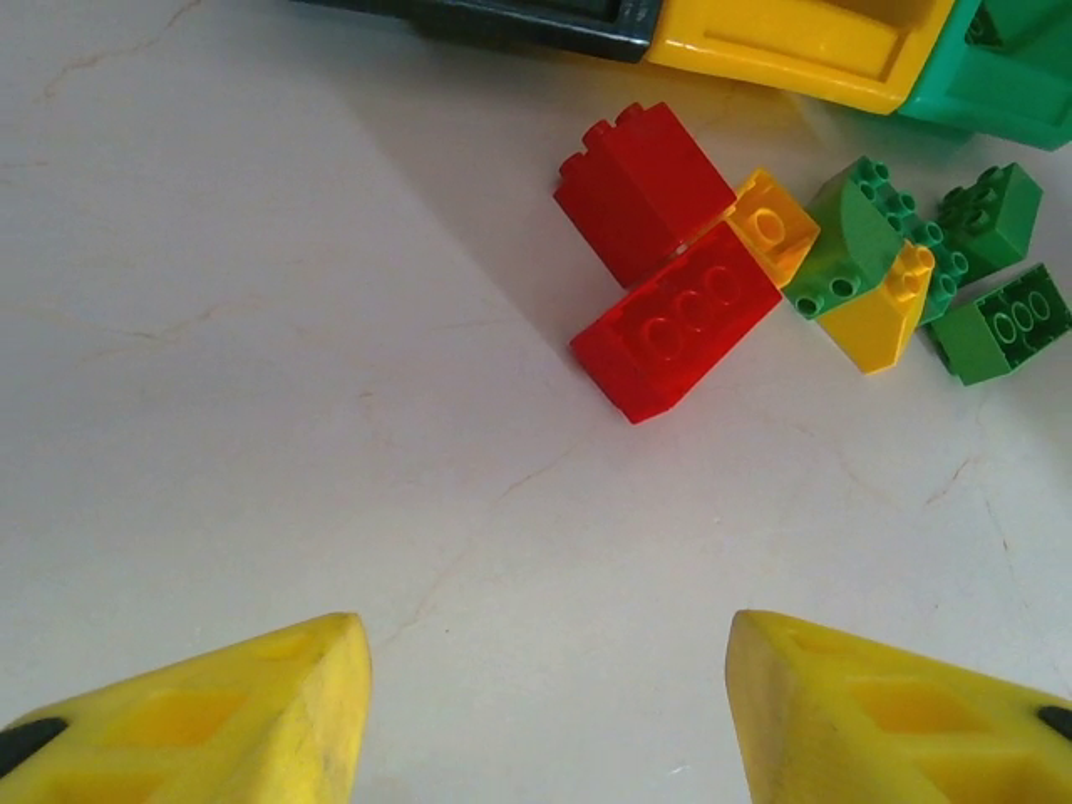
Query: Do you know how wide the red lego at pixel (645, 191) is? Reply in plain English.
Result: 4.3cm
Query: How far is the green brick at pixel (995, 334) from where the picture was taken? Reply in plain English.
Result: Roughly 25.8cm.
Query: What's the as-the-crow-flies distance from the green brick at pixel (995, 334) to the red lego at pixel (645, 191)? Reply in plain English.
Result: ~17.0cm
